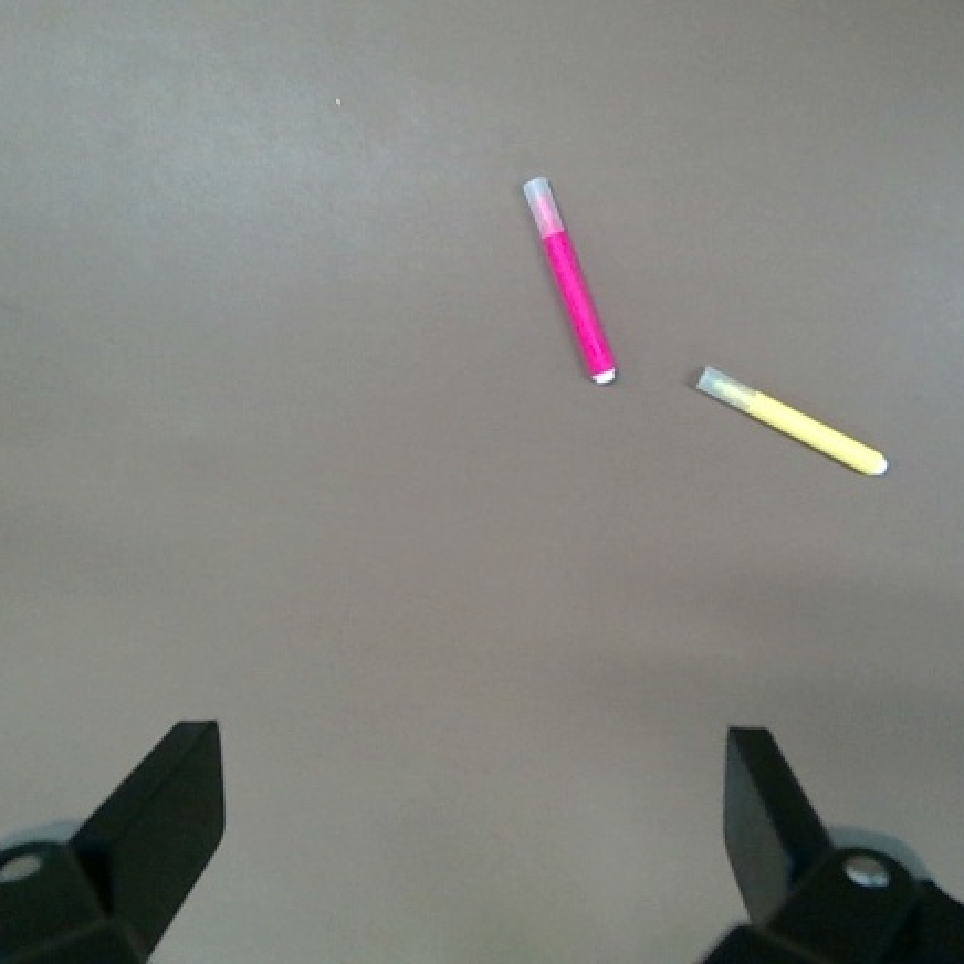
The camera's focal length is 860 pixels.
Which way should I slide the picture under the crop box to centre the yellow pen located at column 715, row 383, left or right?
Left.
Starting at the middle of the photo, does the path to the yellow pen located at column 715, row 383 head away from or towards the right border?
Towards.
